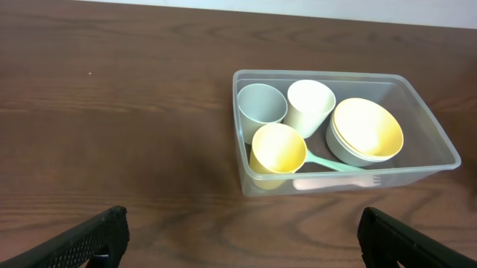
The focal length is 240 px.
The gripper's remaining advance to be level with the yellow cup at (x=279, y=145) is 23.5 centimeters.
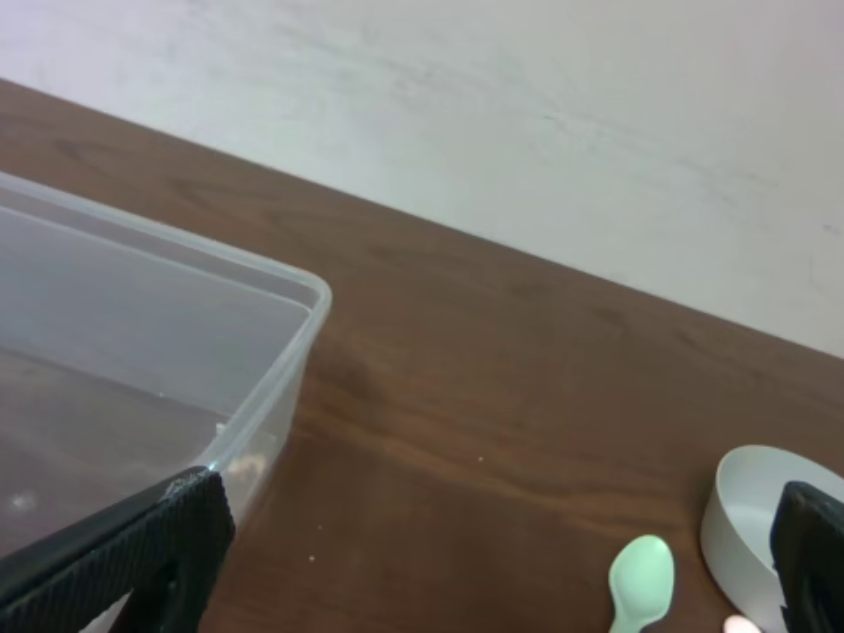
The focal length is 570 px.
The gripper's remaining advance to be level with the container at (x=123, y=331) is 18.9 centimeters.
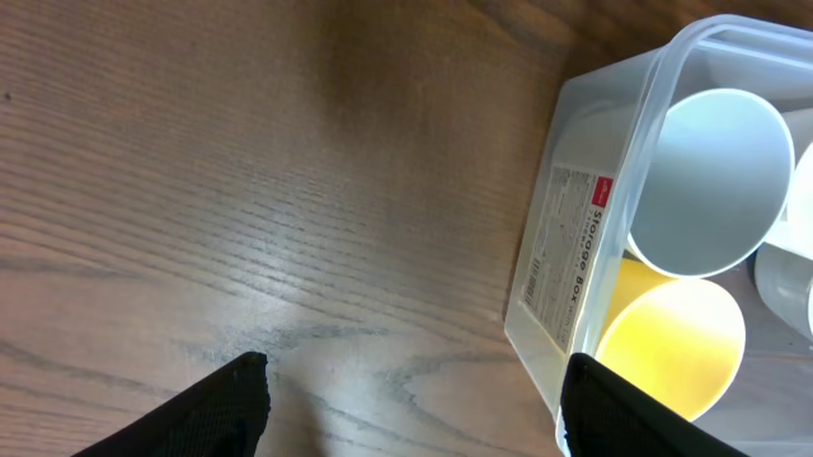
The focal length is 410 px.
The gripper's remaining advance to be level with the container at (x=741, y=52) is 9.1 centimeters.
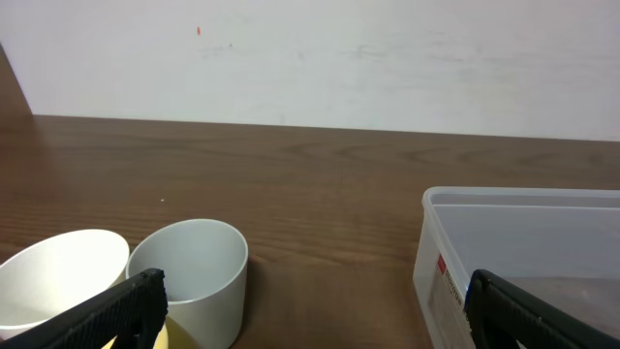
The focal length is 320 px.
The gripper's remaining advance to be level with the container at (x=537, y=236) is 16.6 centimeters.
